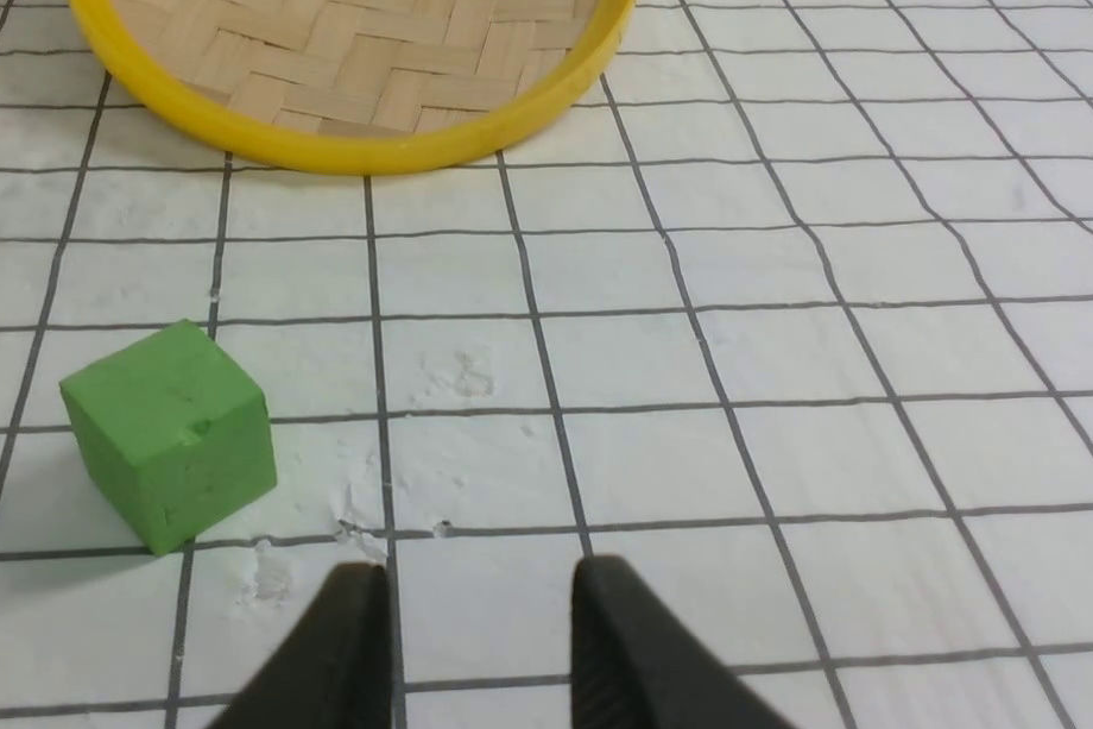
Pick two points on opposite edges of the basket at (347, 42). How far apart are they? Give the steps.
Physical size ~ 18.8 cm
Opposite edges: (92, 44), (617, 44)
Apparent size = 617 - 92 = 525 px
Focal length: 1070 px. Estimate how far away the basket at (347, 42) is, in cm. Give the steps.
Depth = focal length * physical size / apparent size = 1070 * 18.8 / 525 = 38.3 cm
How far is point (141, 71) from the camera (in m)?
0.378
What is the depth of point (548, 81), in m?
0.391
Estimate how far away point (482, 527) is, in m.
0.267
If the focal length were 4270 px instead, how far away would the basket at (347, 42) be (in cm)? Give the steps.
Depth = focal length * physical size / apparent size = 4270 * 18.8 / 525 = 152.9 cm
